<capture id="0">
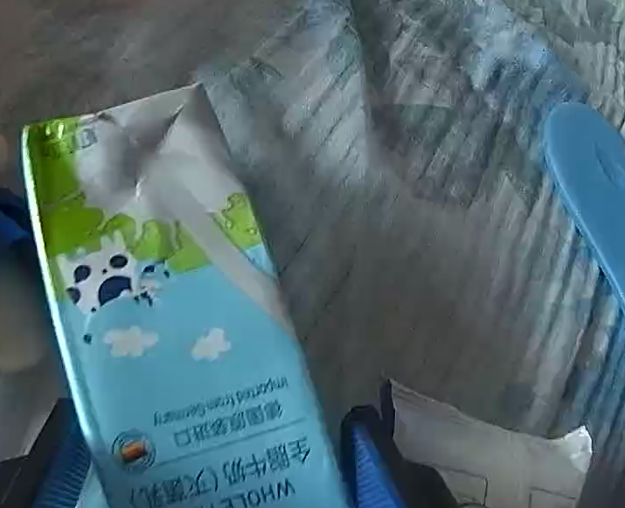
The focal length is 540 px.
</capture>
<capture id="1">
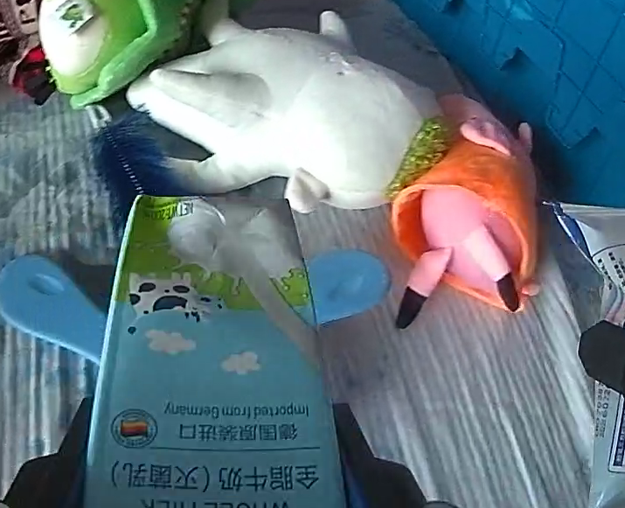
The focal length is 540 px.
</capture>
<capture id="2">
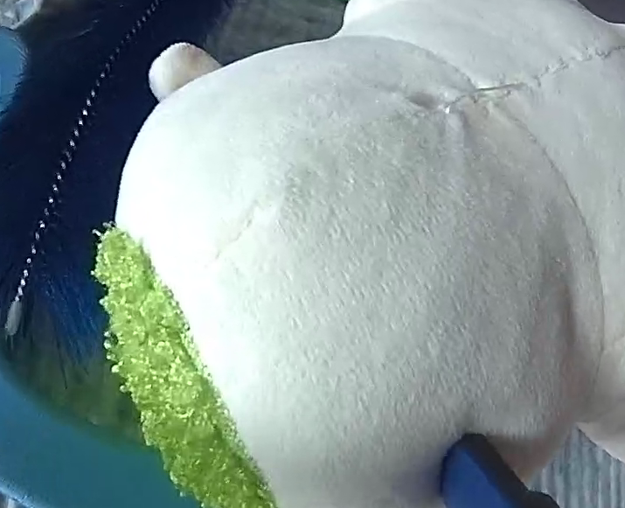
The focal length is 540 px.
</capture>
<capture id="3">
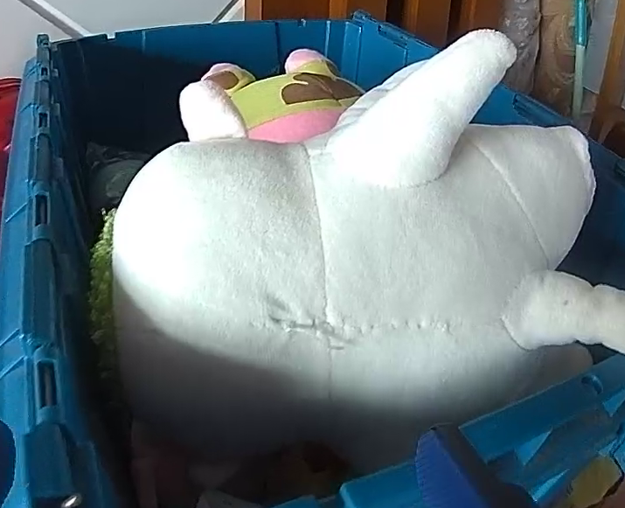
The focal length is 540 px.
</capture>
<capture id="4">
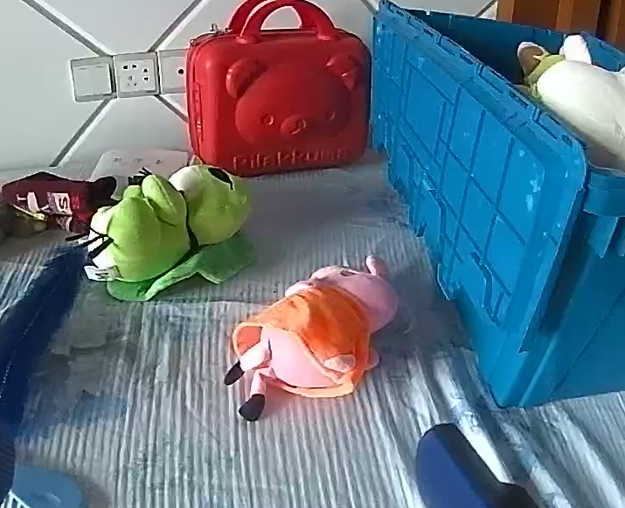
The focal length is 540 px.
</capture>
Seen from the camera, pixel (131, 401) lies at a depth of 50.8cm.
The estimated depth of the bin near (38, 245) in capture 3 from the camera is 20.5cm.
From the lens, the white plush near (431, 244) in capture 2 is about 10.0cm away.
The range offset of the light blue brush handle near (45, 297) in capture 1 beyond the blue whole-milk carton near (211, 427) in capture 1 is 22.2cm.
